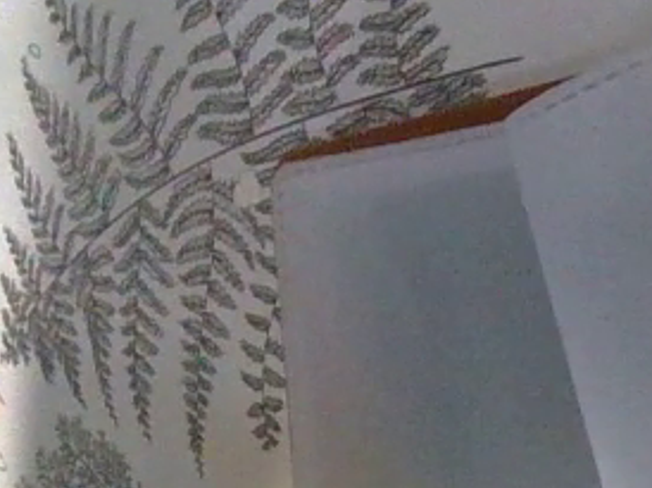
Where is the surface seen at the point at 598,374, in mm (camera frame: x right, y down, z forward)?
(30, 14, 99)

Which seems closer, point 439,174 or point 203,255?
point 439,174

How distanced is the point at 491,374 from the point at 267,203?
0.172 feet

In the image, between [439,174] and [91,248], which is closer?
[439,174]

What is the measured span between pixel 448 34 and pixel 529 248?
0.030 meters

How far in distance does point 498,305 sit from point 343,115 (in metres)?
0.039

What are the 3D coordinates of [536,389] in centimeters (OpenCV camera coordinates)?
(2.5, 1.7, 10.8)

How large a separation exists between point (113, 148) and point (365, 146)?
0.069 metres

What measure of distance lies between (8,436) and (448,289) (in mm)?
156

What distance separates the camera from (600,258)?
0.098m

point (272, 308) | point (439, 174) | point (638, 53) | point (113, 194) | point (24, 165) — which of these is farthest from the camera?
point (24, 165)

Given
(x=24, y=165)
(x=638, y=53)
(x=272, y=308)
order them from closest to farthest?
(x=638, y=53) → (x=272, y=308) → (x=24, y=165)

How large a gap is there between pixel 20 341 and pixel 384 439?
12.4cm

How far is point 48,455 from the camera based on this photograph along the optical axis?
22.0 cm

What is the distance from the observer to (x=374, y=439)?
0.131 metres

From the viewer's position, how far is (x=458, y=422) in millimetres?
118

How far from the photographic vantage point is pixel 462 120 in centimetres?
11.9

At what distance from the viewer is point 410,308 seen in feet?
0.405

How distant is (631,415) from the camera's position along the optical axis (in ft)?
0.312

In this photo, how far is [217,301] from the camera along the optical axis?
0.537 ft

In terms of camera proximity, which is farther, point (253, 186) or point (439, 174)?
point (253, 186)

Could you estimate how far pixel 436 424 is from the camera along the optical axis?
12.1 centimetres

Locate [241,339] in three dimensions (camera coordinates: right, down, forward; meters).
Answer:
(-0.014, 0.016, 0.159)
